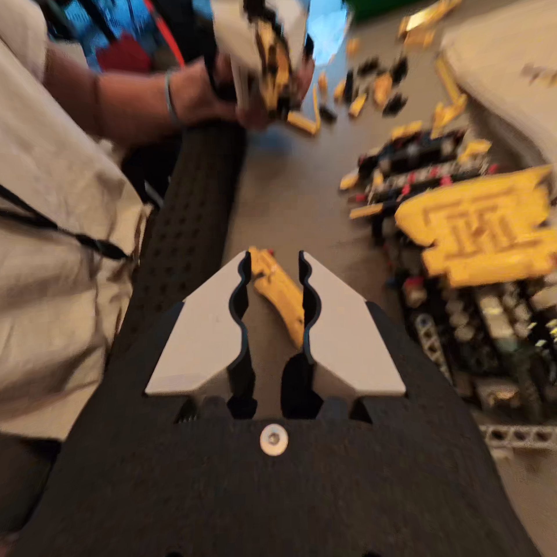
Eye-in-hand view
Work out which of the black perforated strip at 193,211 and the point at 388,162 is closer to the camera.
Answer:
point at 388,162
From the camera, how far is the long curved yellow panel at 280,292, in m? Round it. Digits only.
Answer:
0.20
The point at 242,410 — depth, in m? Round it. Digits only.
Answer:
0.19
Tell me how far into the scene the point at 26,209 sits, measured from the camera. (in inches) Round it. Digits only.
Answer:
9
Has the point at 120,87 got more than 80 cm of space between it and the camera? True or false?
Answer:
False.
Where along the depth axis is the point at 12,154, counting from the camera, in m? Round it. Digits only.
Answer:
0.22
